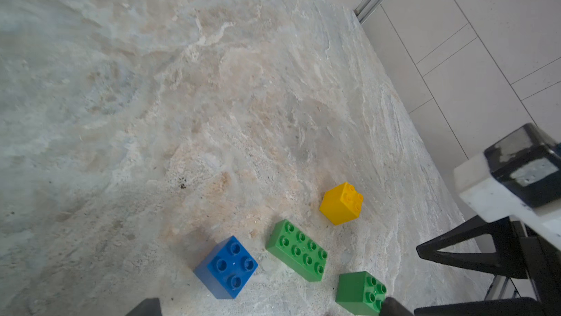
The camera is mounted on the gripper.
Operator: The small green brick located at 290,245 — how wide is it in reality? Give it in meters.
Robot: Approximately 0.034 m.
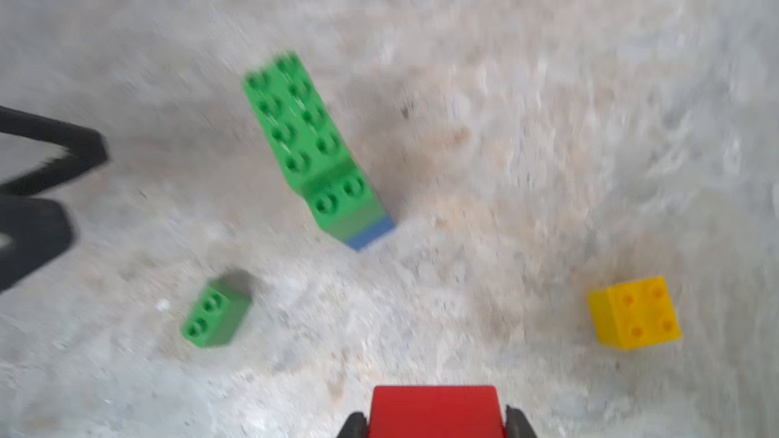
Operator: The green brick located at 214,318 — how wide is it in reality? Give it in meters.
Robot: Approximately 0.030 m.
